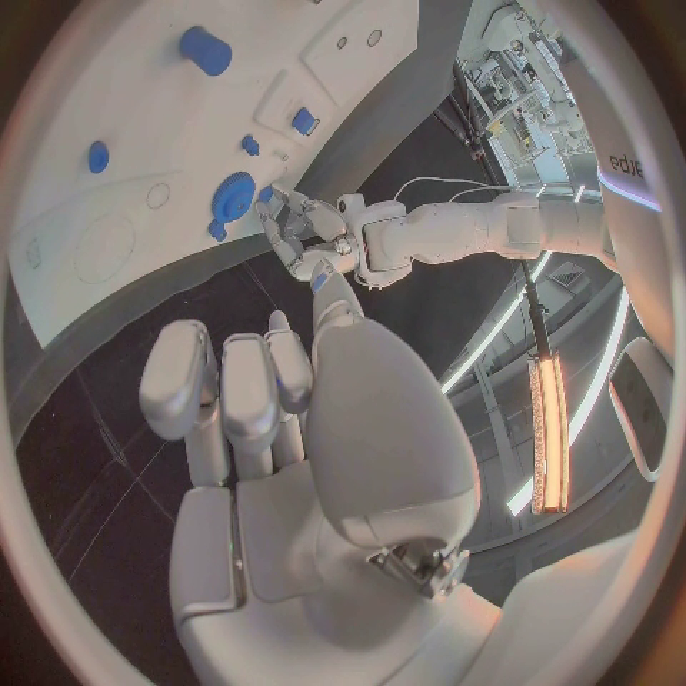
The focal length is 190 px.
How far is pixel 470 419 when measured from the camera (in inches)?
90.56

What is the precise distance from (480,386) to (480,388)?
2.2cm

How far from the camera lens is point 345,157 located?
365 mm

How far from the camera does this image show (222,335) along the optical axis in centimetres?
75.4

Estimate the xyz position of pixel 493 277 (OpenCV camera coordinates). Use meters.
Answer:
(1.115, -0.367, 1.071)

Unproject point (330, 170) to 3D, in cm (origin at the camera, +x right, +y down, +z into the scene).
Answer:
(-1.3, -31.2, 37.2)

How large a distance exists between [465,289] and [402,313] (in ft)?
1.555

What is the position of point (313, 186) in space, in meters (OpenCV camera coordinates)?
(-0.051, -0.280, 0.378)

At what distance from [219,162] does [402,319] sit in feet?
3.600

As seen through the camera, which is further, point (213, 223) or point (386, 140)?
point (386, 140)

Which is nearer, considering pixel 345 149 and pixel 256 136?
pixel 256 136

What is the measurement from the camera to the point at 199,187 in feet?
0.487

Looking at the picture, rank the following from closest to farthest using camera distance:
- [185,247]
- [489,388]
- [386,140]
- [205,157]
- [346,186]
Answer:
[205,157] < [185,247] < [386,140] < [346,186] < [489,388]

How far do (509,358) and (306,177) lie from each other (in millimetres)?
3370

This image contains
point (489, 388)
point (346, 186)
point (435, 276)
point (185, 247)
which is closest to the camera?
point (185, 247)

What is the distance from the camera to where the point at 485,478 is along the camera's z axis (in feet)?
6.659

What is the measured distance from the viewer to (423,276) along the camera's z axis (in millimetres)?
1045

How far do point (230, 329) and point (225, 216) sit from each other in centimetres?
68.2

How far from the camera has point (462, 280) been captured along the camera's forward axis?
3.490 feet

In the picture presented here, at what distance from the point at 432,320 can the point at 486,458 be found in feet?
7.642

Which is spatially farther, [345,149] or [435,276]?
[435,276]

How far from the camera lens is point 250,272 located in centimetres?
93.0

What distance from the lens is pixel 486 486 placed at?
77.25 inches
